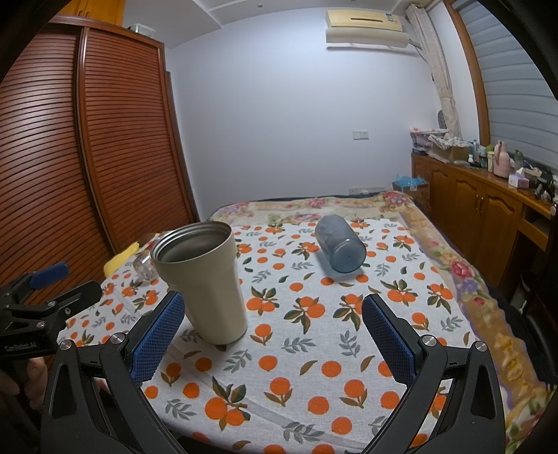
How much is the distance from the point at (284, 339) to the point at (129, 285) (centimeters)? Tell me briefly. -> Between the point at (284, 339) and the point at (129, 285), the distance is 34.3 centimeters.
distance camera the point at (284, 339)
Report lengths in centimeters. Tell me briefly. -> From the lens, the point at (284, 339) is about 23.5 centimeters away.
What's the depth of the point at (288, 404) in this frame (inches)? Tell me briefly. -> The point at (288, 404) has a depth from the camera of 6.2 inches.
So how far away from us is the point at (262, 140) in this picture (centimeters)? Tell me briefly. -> The depth of the point at (262, 140) is 212.4 centimeters.
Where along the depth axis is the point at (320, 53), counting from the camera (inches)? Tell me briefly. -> From the lens, the point at (320, 53) is about 63.1 inches away.
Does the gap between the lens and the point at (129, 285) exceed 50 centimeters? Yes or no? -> No
